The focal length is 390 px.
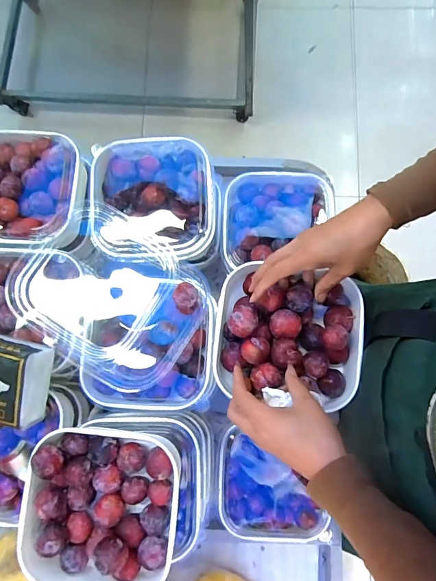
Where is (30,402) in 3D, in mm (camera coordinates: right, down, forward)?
(-215, 130, 461)

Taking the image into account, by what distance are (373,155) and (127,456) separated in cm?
137.5

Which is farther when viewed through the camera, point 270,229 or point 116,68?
point 116,68

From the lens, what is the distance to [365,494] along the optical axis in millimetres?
315

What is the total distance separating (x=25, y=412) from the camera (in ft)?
1.505

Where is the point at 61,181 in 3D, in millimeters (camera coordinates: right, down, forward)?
(-223, -156, 580)

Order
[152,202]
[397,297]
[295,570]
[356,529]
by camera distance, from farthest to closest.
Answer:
1. [295,570]
2. [152,202]
3. [397,297]
4. [356,529]

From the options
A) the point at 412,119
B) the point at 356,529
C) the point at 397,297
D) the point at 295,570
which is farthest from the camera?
the point at 412,119

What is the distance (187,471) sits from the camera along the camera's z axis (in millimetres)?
502

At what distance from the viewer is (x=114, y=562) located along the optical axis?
405 mm

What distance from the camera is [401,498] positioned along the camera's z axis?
0.322 m

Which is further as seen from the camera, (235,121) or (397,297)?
(235,121)

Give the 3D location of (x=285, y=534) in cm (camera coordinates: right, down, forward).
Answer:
(10.2, 36.5, 57.5)

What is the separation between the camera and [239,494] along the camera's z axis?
0.590 meters

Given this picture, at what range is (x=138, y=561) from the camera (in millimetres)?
425

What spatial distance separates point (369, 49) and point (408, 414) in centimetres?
151.6

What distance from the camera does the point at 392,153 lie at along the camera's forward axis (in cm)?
141.7

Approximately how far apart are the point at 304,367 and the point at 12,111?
1.504m

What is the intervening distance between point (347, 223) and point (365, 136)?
1.193 metres

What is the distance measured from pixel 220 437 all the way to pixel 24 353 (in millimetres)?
333

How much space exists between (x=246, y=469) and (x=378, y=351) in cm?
33.1

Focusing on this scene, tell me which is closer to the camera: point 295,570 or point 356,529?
point 356,529

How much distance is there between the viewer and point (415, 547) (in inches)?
11.13
